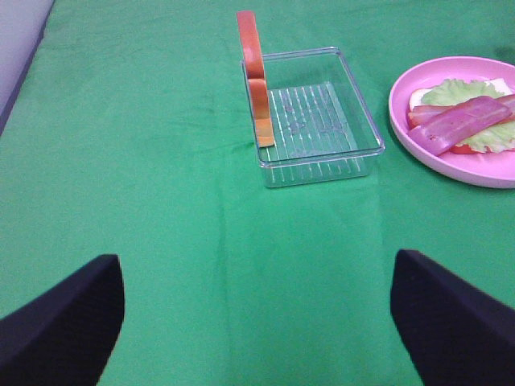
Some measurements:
Operator: How far in front of the tool tip does the plate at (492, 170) sit along the gripper's pointing direction, ignoring sideways offset? Reply in plain English.
Robot: The plate is 307 mm ahead.
Operator: how far left or right do the fingers have to go to be in line with the plate
Reply in plain English.
Robot: About 264 mm to the right.
